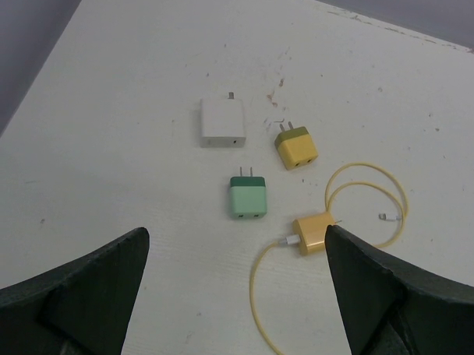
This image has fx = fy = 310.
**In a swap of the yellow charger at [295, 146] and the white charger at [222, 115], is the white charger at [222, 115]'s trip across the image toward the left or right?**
right

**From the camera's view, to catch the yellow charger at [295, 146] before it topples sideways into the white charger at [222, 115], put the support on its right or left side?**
left

